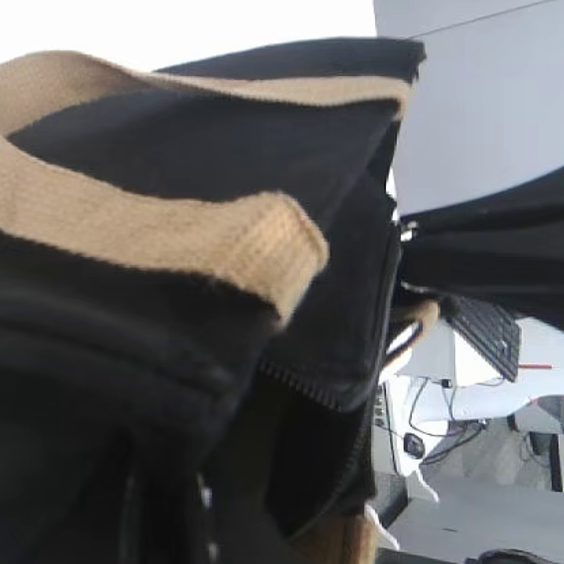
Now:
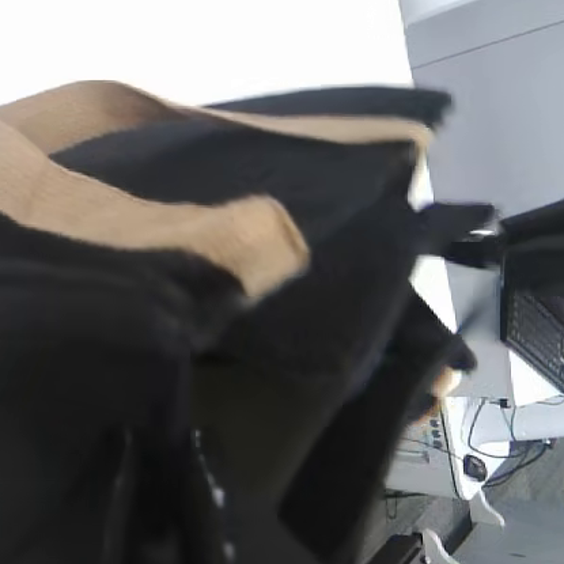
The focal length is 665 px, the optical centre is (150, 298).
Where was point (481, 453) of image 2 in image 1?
[421, 431]
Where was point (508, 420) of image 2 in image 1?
[448, 400]
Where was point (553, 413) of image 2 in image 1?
[491, 395]
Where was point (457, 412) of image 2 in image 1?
[400, 391]
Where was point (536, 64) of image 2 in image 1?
[496, 47]
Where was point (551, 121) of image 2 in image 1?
[507, 106]
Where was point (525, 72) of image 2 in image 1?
[485, 55]
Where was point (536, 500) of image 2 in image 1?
[468, 478]
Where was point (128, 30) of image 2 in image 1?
out of view
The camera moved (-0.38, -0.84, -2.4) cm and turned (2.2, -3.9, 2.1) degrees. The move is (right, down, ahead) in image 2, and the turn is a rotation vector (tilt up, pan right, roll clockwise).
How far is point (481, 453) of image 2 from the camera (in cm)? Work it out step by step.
In image 1: (421, 431)
Lens distortion: small
Without the rotation = (421, 431) rotated by (-2.2, 3.9, -2.1) degrees = (483, 451)
Shift in x = 483 − 481 = 2 px, too small to triangulate
Depth by eye ≈ 204.2 cm
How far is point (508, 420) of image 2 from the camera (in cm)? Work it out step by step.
In image 1: (448, 400)
Lens distortion: small
Without the rotation = (448, 400) rotated by (-2.2, 3.9, -2.1) degrees = (511, 418)
Shift in x = 511 − 508 = 3 px, too small to triangulate
Depth by eye ≈ 191.3 cm
